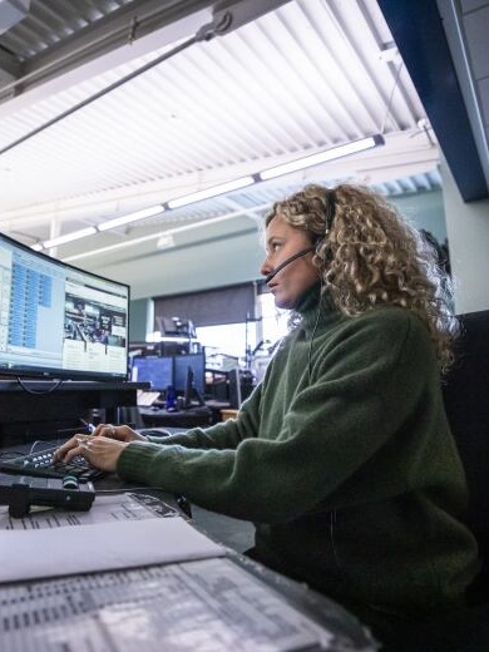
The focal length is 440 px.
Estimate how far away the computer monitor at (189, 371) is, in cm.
334.4
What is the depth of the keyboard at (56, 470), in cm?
82.3
